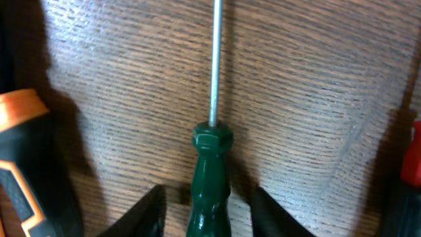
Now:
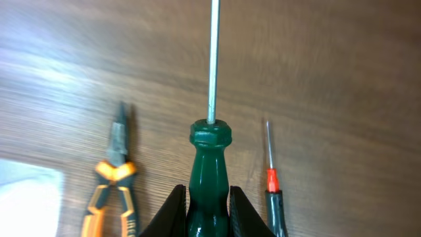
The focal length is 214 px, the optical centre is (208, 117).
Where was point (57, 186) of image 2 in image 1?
out of view
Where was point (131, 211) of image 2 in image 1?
[40, 218]
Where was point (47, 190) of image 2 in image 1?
out of view
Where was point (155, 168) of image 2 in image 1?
[105, 110]
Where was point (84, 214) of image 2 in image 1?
out of view
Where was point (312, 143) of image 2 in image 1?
out of view
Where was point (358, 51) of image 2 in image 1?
out of view
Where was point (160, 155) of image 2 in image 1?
[114, 75]
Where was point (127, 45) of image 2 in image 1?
out of view
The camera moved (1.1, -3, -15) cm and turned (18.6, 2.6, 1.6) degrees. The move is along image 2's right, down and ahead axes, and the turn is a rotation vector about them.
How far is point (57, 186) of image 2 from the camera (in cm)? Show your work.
Same point in image 1: out of view, so can't triangulate
Depth: about 22.8 cm
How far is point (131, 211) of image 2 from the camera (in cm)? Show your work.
Same point in image 1: (40, 218)
Lens distortion: small
Corrected for the turn = (40, 218) rotated by (-18.6, -2.6, -1.6) degrees = (-20, 338)
Parallax in x = -20 - 131 = -151 px
Pixels from centre = -20 - 208 = -228 px
Depth = (focal length * move right - pixels from centre * move ahead) / parallax = (214 * 1.1 - (-228) * (-15)) / (-151) = (235.4 - 3420) / (-151) = -3184.6 / (-151) = 21.1 cm
